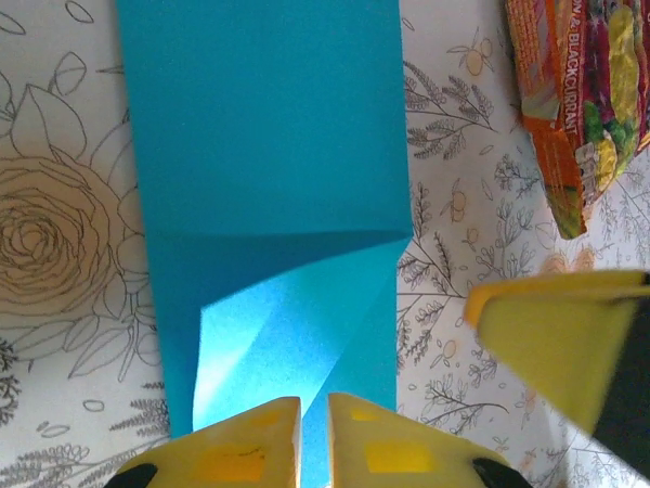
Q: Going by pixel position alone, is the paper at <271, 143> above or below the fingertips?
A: above
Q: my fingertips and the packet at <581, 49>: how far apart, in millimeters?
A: 193
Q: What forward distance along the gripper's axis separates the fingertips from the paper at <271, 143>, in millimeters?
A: 65
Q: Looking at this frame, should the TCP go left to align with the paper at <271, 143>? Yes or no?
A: yes
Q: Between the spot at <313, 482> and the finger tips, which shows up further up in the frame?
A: the finger tips
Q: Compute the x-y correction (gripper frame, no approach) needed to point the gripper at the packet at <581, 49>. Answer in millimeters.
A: right: 117 and up: 75
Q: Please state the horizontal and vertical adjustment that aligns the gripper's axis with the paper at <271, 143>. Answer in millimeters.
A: left: 13 and up: 47
